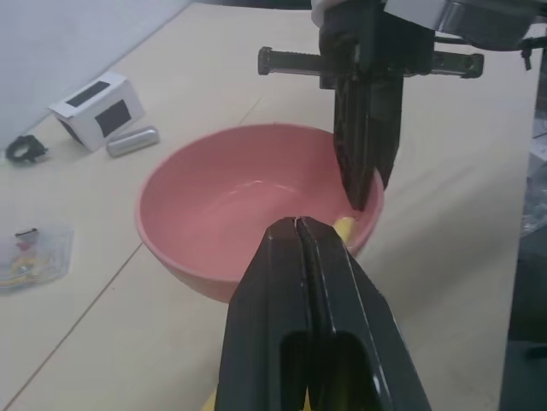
[INFO] bowl position in the image: (240, 215)
